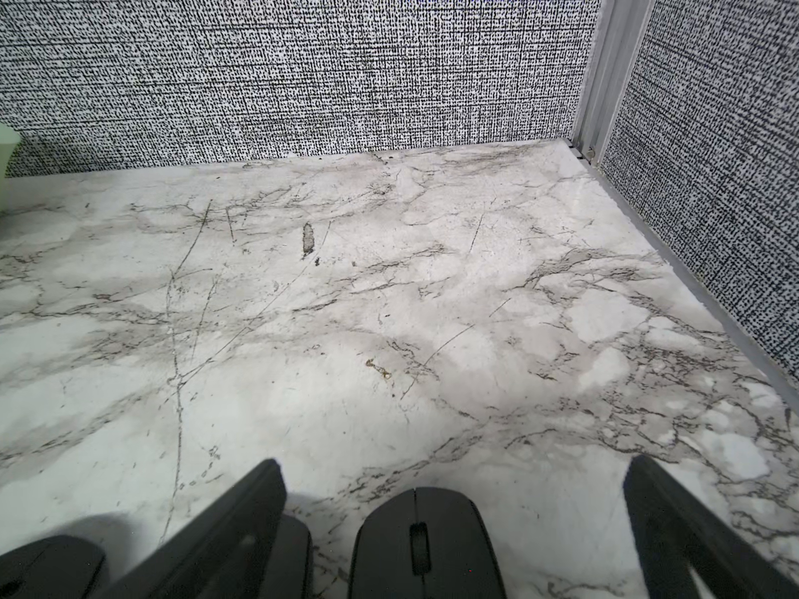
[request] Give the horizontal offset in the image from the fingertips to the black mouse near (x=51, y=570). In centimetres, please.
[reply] left: 15.5cm
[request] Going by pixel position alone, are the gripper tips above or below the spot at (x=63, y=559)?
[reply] above
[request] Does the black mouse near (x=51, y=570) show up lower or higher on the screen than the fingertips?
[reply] lower
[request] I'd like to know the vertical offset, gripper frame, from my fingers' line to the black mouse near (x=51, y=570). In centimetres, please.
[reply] down: 6.1cm
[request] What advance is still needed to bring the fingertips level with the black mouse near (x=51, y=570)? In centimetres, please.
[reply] roughly 0.8cm
